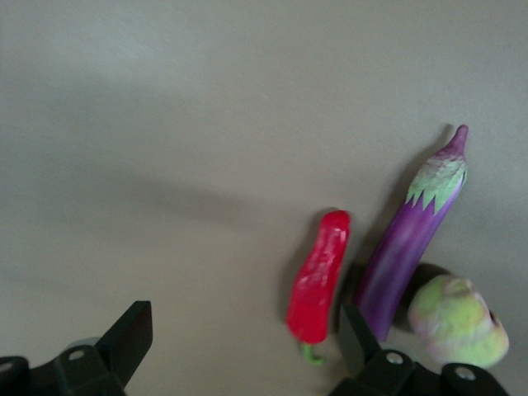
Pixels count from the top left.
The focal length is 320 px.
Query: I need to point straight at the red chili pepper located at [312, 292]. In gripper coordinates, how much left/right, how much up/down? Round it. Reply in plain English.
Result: In the tool frame, pointing the fingers straight at the red chili pepper located at [312, 292] calls for a shift of 5 centimetres to the right and 3 centimetres down.
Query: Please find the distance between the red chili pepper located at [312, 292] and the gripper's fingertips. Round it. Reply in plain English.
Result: The Euclidean distance from the gripper fingertips to the red chili pepper located at [312, 292] is 14 centimetres.
